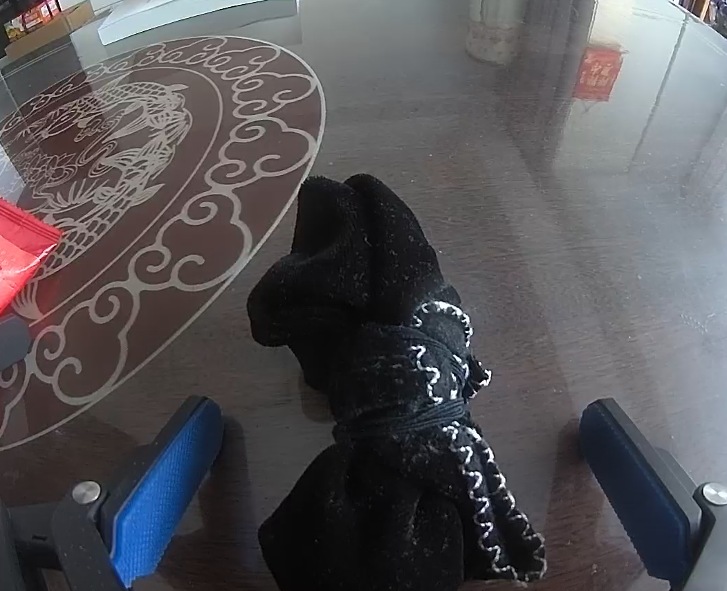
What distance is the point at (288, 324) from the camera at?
Around 94 millimetres.
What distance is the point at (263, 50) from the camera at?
Around 237 millimetres.
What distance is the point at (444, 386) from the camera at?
Around 78 millimetres.
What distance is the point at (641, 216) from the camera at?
Around 142 millimetres.
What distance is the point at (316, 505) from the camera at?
Around 70 millimetres.
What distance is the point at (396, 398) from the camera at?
Around 76 millimetres.
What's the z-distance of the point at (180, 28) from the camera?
Approximately 291 millimetres.
